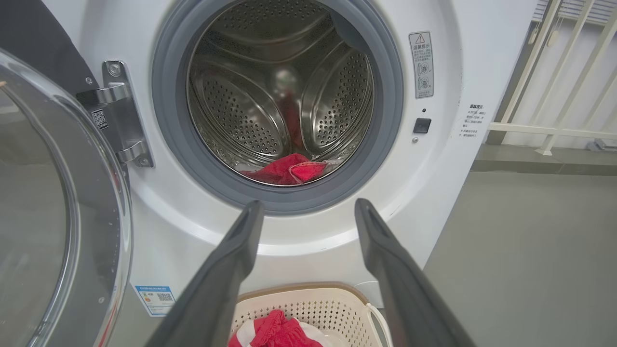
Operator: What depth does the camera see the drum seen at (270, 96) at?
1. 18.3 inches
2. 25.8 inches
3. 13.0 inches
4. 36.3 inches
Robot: 2. 25.8 inches
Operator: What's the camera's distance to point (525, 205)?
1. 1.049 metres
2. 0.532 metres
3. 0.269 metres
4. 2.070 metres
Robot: 1. 1.049 metres
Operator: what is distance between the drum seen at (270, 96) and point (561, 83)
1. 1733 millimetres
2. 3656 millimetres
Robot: 1. 1733 millimetres
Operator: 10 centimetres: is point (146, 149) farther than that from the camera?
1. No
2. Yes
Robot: 2. Yes
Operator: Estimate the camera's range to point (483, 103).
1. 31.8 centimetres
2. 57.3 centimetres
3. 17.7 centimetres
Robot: 1. 31.8 centimetres
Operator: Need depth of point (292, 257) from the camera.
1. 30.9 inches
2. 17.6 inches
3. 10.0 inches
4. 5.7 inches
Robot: 2. 17.6 inches
